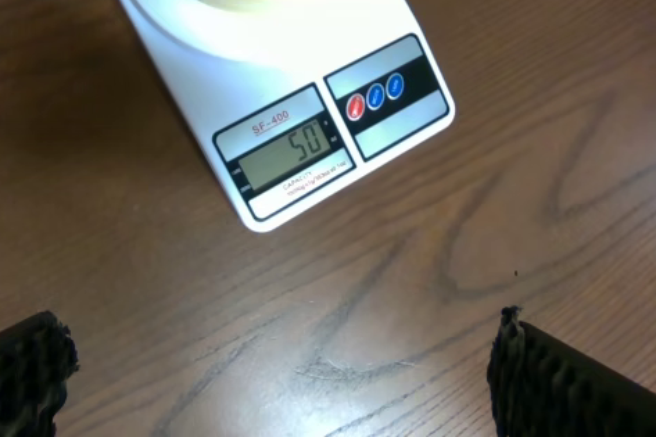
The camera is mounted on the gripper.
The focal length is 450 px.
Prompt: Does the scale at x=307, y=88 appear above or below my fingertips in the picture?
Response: above

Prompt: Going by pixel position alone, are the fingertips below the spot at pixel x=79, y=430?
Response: no

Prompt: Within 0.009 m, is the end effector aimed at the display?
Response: no

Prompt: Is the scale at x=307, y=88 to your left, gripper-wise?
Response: no

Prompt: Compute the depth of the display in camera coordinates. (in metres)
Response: about 0.254 m

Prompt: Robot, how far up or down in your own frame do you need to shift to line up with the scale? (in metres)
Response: 0.010 m up

